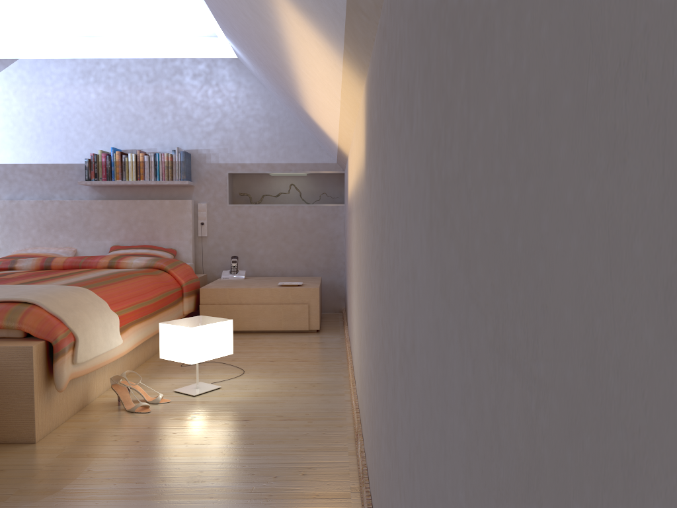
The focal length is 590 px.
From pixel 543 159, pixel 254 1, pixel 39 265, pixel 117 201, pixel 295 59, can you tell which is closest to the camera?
pixel 543 159

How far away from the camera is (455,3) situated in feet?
1.58

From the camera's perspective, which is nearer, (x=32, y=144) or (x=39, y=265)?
(x=39, y=265)

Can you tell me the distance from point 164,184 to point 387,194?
13.6 feet

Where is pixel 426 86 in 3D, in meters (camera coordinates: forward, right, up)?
(0.63, 0.10, 0.18)

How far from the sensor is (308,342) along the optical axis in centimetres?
391

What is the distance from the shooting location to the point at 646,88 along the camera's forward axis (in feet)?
0.62

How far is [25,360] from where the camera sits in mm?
2115

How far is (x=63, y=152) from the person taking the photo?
5071mm

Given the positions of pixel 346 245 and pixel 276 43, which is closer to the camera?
pixel 276 43

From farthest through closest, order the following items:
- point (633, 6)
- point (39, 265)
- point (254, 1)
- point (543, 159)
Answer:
point (39, 265)
point (254, 1)
point (543, 159)
point (633, 6)

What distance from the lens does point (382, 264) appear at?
1.22m

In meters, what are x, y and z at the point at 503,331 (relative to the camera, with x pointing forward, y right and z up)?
(0.35, 0.10, -0.05)

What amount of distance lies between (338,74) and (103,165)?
341cm

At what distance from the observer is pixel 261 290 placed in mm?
4206

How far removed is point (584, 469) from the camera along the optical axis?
0.24 m

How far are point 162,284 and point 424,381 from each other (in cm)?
330

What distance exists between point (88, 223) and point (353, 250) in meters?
3.00

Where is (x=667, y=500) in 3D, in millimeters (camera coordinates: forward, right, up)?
(179, 101, -75)

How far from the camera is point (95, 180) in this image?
16.0 ft

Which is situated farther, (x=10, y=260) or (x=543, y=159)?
(x=10, y=260)

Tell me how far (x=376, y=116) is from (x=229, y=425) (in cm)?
147

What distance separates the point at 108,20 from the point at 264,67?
161 centimetres
